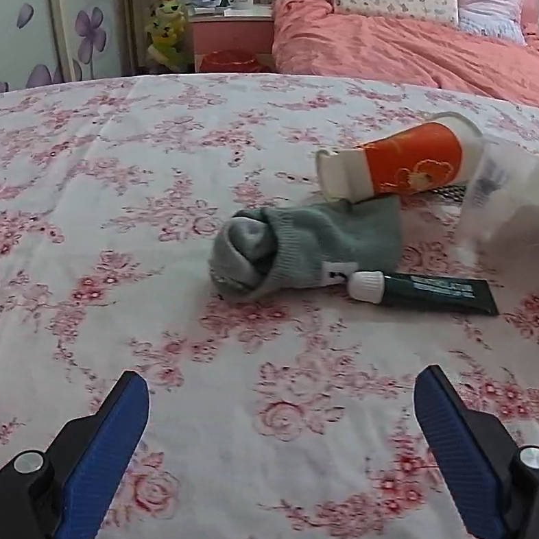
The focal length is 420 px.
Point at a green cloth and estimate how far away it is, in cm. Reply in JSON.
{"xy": [268, 249], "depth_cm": 18.7}
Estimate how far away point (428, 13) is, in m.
1.742
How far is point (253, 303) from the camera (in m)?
0.200
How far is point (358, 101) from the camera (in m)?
0.379
